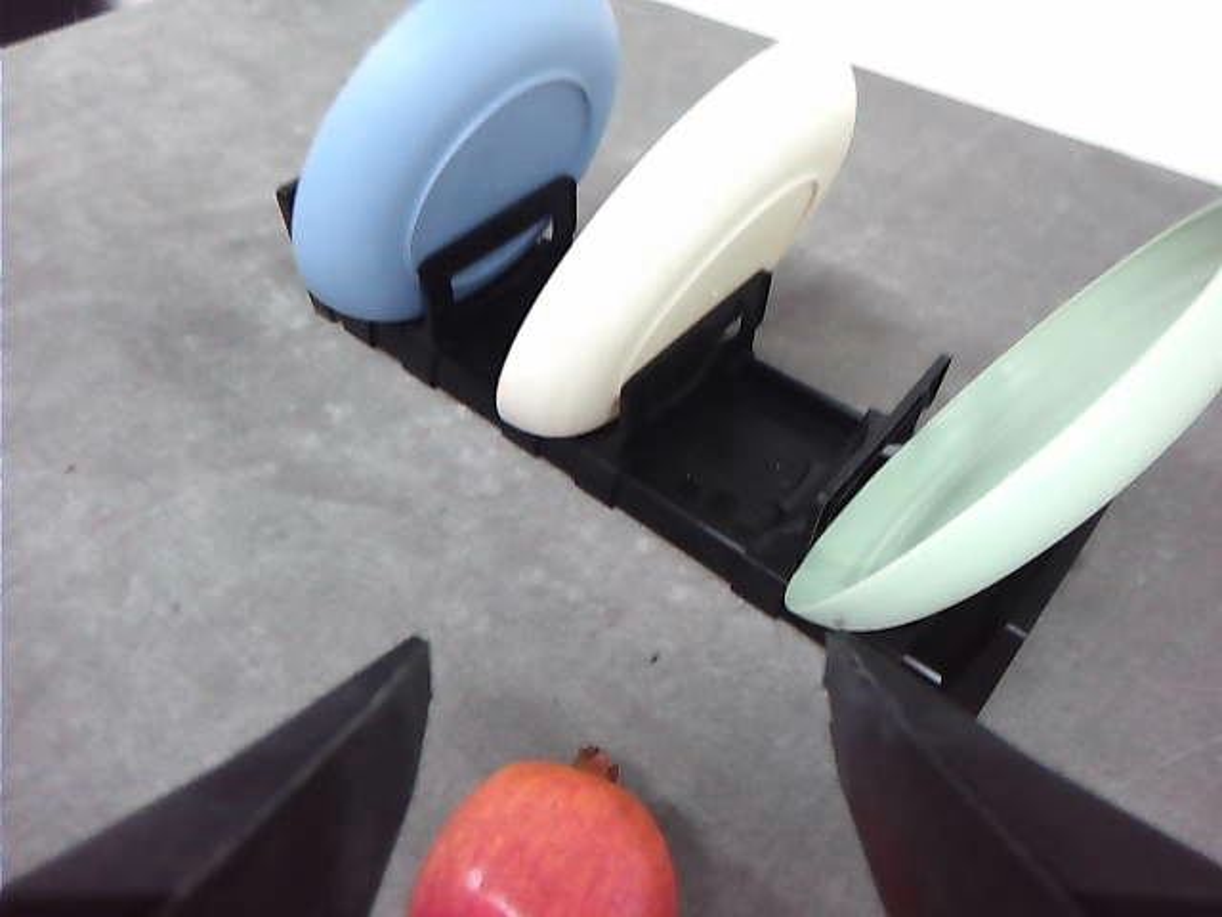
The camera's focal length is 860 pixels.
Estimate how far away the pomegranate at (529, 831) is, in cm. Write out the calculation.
Physical size ≈ 6.3 cm
Opposite edges: (442, 831), (659, 831)
Size in pixels = 659 − 442 = 217 px
Distance from the camera = focal length × physical size / size in pixels = 860 × 6.3 / 217 = 25.0 cm
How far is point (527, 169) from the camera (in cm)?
41.7
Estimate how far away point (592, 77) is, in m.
0.401
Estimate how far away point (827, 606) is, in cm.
27.0
